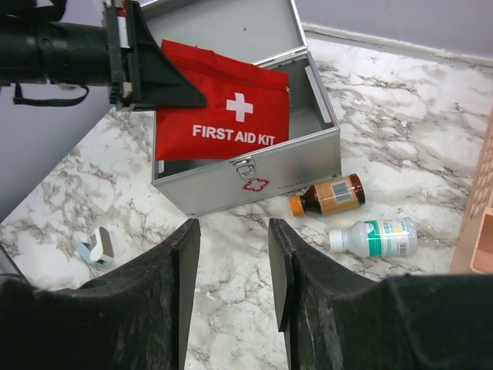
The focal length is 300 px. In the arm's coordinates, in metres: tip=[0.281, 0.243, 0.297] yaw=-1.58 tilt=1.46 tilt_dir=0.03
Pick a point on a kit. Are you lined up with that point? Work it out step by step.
Kit: at (259, 32)
Where the gripper would land if lowered vertically: (303, 318)
Error right in the image: about -0.010 m
Error up in the image: about 0.410 m
Image right, in the arm's axes = (cos(yaw), sin(yaw)) = (cos(-1.58), sin(-1.58)) = (-0.009, -1.000)
Image up, in the arm's axes = (-sin(yaw), cos(yaw)) = (1.000, -0.009)
Move = error right * image right + error up * image up = -0.010 * (-0.009, -1.000) + 0.410 * (1.000, -0.009) = (0.410, 0.006) m
Goal = tip + move = (0.281, 0.243) + (0.410, 0.006) = (0.691, 0.249) m
Distance to move = sqrt(0.410^2 + 0.006^2) = 0.410 m
Lined up (within 0.02 m)? 0.410 >= 0.02, so no
